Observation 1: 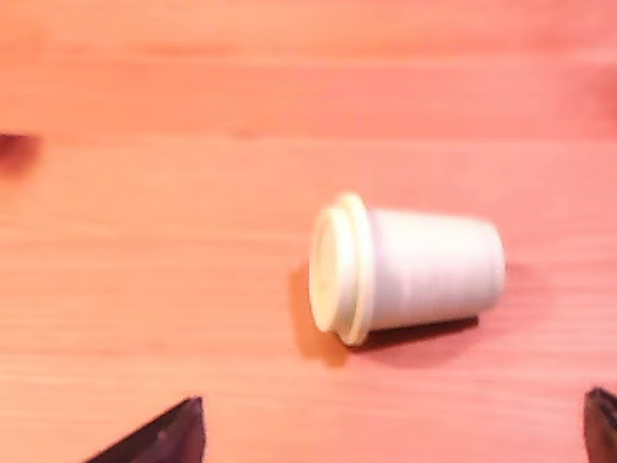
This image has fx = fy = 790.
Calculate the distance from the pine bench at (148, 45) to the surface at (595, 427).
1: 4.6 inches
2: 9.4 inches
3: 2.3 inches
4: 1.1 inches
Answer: 2
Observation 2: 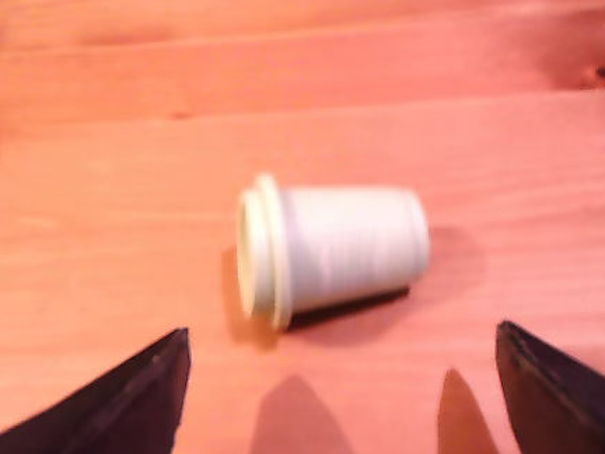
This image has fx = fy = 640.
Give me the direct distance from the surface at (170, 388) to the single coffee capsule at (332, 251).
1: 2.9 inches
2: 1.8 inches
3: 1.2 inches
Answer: 2
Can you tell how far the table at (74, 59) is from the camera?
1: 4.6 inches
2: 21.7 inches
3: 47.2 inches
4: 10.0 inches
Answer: 4
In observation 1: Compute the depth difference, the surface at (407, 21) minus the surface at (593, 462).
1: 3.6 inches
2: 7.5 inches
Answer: 2
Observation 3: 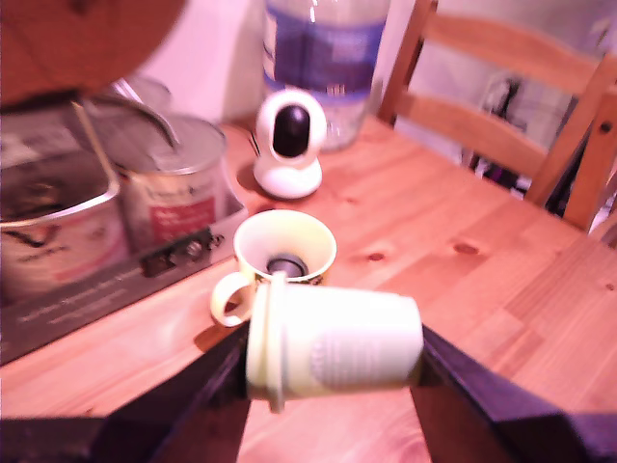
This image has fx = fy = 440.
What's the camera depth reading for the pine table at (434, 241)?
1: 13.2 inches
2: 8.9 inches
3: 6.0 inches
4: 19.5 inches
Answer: 4
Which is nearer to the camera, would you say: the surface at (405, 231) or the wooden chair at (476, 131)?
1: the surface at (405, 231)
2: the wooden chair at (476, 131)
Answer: 1
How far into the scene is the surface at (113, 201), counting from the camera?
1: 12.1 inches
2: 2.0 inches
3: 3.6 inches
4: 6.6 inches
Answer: 1
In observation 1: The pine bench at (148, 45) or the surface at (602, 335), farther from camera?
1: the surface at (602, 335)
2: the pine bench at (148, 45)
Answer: 2
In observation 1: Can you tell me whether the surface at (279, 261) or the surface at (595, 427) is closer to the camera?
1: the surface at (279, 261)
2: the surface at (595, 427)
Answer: 2
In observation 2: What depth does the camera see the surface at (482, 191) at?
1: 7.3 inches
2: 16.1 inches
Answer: 1
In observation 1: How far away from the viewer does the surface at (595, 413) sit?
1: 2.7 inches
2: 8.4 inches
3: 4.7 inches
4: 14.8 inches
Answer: 3
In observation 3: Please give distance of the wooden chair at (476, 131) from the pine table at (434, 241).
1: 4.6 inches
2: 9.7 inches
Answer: 2
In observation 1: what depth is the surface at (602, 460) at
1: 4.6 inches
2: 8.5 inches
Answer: 1
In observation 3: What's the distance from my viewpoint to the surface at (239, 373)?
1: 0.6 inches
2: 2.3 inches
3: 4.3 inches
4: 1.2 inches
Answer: 3
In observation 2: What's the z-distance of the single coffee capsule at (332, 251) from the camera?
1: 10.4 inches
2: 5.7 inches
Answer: 2
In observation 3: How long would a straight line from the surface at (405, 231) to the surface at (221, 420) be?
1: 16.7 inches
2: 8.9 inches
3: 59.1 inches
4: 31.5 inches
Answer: 1
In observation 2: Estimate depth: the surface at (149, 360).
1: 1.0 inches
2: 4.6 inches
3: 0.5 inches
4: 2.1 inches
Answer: 2
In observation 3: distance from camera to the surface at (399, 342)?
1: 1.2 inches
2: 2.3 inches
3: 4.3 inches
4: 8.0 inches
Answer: 3
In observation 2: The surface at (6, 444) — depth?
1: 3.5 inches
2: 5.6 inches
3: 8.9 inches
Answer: 1
